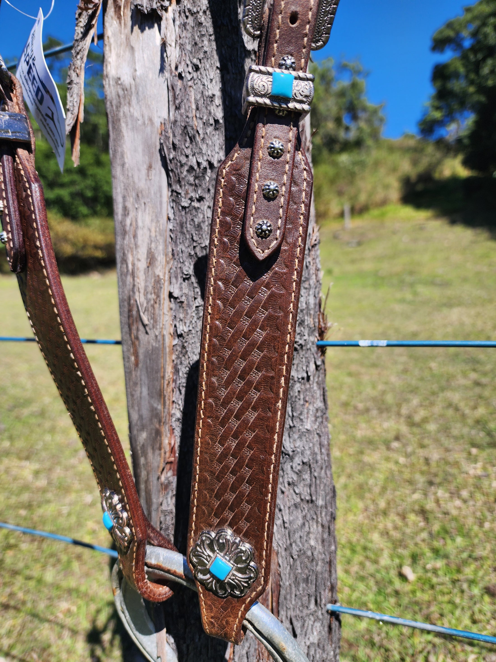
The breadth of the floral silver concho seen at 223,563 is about 30 millimeters.
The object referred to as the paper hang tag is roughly 90 millimeters long.
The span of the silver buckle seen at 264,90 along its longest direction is 31 millimeters.
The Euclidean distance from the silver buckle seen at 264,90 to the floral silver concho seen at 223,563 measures 222 millimeters.
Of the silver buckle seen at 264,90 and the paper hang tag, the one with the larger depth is the paper hang tag.
